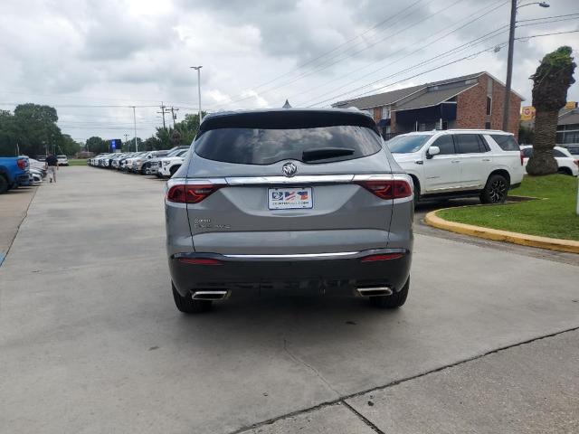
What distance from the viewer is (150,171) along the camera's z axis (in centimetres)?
2727

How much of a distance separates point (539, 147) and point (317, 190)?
14349mm

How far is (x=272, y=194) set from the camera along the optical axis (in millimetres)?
3375

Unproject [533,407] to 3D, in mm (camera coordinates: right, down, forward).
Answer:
(1395, 1090, 2762)

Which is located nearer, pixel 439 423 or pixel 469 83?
pixel 439 423

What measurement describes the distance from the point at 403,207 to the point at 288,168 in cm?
90

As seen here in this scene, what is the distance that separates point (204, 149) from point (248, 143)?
1.16 ft

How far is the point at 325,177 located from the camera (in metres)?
3.38

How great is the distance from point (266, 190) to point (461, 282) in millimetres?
2942

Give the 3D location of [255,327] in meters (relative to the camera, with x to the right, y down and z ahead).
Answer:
(-0.29, 0.93, 4.05)

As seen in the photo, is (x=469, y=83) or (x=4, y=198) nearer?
(x=4, y=198)

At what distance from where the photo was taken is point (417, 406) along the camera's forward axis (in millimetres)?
2768

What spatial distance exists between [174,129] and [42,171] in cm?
4599

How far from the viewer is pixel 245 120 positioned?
373 cm

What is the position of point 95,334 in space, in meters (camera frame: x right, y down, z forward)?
(-1.59, 0.97, 3.95)

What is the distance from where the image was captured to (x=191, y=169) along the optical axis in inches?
139

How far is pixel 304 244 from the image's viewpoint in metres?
3.35

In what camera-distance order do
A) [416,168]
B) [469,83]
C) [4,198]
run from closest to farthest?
[416,168] < [4,198] < [469,83]

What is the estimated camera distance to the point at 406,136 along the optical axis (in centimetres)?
1161

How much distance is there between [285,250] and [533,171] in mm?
14433

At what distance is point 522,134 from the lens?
183 ft

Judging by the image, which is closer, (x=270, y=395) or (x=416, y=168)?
(x=270, y=395)

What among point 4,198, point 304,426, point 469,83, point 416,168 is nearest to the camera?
point 304,426
